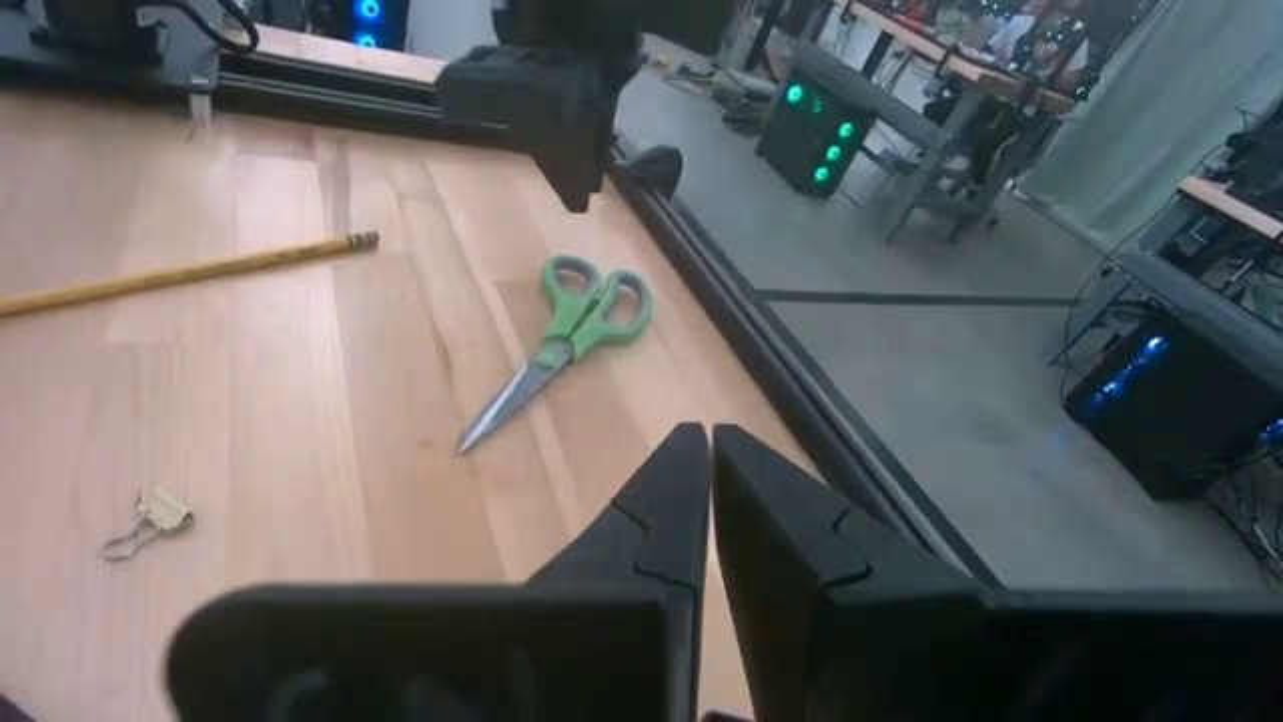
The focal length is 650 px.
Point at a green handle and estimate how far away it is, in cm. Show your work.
Location: (598, 331)
Endpoints: (592, 309), (637, 336)
Span in the image = sqrt((637 - 592)^2 + (336 - 309)^2) = 52 px
True span ≈ 3.2 cm
Depth = focal length * true span / span in the image = 650 * 3.2 / 52 = 40.0 cm
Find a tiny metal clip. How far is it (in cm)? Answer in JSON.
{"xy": [163, 520], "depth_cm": 23.0}
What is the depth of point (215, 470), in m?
0.251
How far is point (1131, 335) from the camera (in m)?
2.205
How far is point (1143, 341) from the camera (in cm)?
217.0
